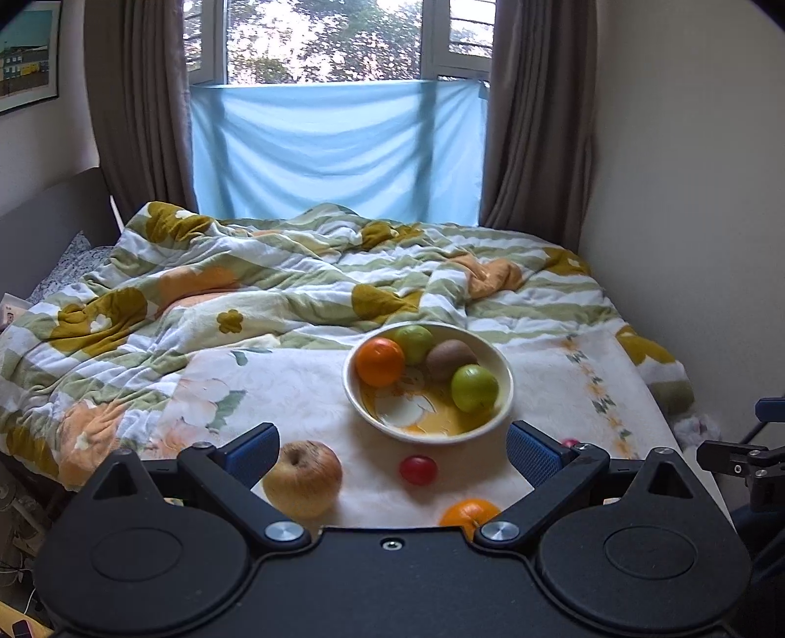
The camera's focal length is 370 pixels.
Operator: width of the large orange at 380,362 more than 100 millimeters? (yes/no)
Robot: No.
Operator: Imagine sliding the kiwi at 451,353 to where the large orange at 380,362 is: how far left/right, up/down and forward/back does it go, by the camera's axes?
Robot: Left: 81 millimeters, then down: 10 millimeters, then back: 17 millimeters.
